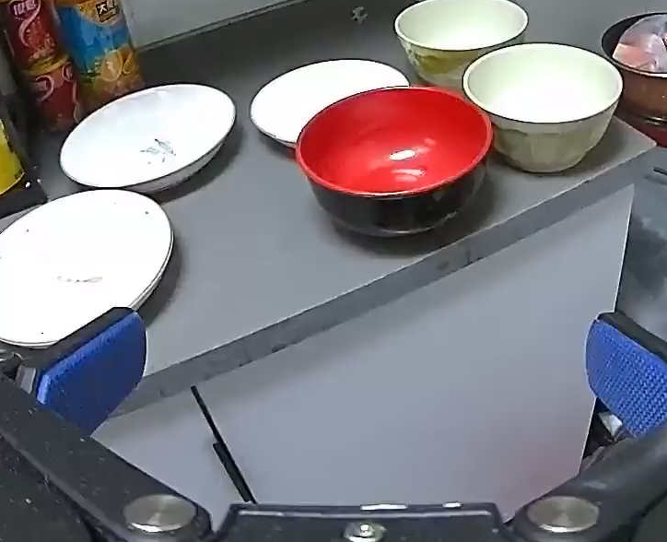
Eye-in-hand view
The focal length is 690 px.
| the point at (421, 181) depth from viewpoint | 24.0 in |
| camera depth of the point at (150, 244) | 23.4 in |
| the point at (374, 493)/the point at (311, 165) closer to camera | the point at (311, 165) |
